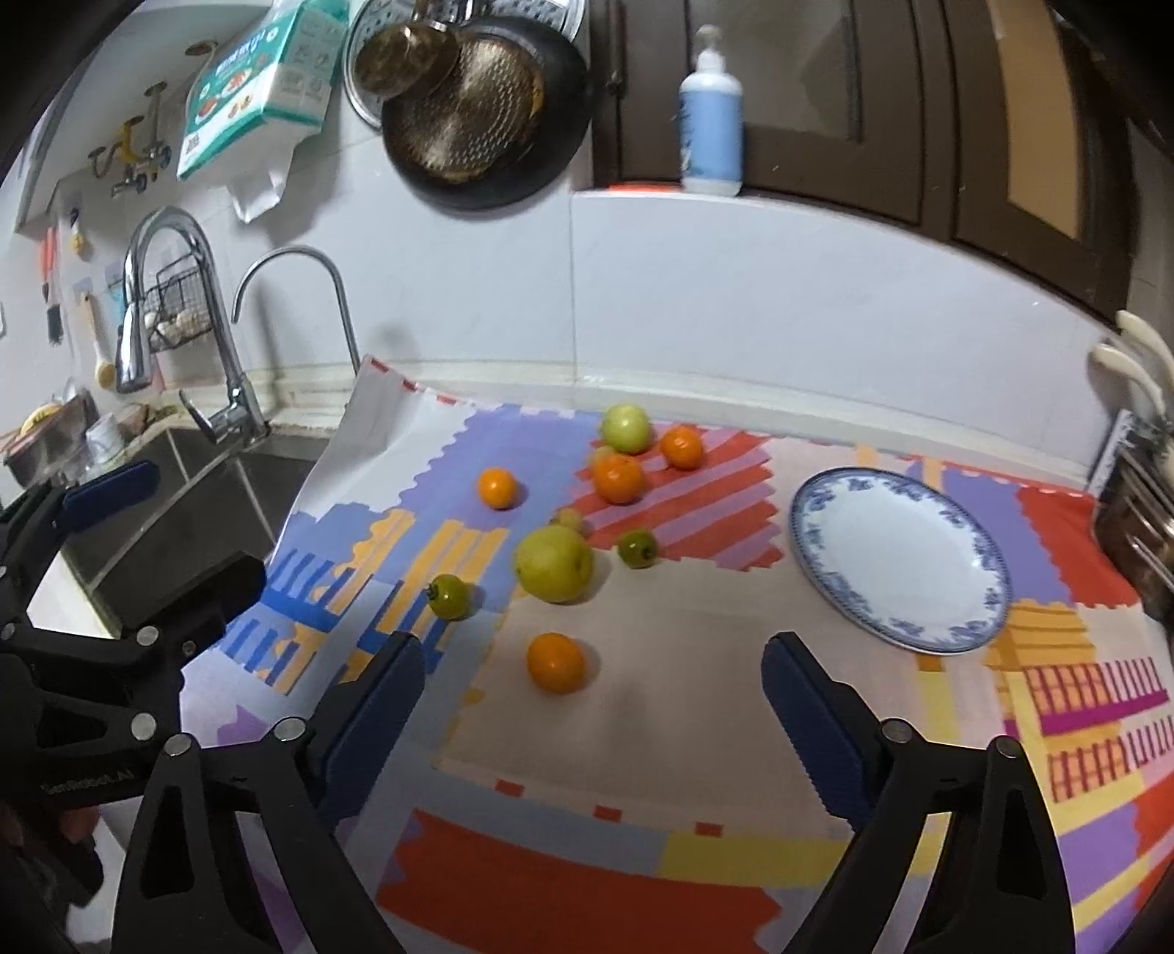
<question>What's the grasp width for the large yellow-green fruit at column 552, row 561?</question>
<answer>1.9in</answer>
<question>Estimate how far from the lens the large yellow-green fruit at column 552, row 561 is.</question>
<answer>10.5in</answer>
<question>How much distance separates the camera from the plate at column 894, row 555?</question>
<answer>12.1in</answer>
<question>Tell me the distance between the plate at column 894, row 555 and the large yellow-green fruit at column 552, row 561.</question>
<answer>10.7in</answer>
